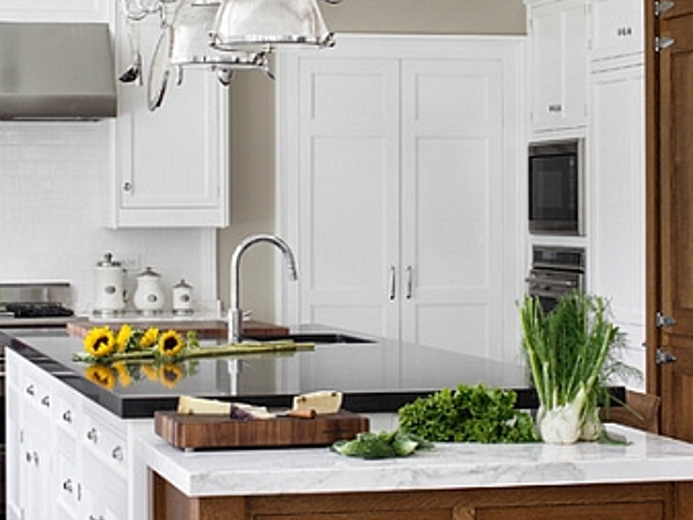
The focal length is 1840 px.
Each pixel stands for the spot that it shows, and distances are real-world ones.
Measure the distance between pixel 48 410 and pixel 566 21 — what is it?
381 cm

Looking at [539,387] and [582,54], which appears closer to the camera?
[539,387]

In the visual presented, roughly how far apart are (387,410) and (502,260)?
16.2ft

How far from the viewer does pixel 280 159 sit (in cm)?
894

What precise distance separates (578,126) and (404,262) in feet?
3.82

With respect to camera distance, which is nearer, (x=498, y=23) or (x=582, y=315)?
(x=582, y=315)

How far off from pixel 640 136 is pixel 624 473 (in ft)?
13.7

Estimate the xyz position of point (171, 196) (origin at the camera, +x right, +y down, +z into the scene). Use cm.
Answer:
(-81, -30, 854)

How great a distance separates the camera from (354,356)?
5.59 m

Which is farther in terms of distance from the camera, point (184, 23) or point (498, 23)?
point (498, 23)

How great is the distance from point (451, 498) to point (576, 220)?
491cm

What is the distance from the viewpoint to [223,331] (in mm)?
6829

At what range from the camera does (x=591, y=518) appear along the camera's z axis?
3.84m

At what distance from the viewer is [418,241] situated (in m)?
9.16

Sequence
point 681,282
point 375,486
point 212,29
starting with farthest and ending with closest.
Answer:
point 681,282 → point 212,29 → point 375,486

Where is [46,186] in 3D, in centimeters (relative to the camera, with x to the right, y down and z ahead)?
(-144, -35, 876)

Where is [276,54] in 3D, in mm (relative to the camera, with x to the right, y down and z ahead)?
(-339, -990, 8909)

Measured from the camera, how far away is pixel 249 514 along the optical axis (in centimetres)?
368

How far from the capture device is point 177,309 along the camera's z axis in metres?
8.70

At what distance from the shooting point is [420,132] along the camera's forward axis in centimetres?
915

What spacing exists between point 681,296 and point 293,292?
91.8 inches

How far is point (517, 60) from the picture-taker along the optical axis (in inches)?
364

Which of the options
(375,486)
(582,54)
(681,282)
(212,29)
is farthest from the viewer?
(582,54)
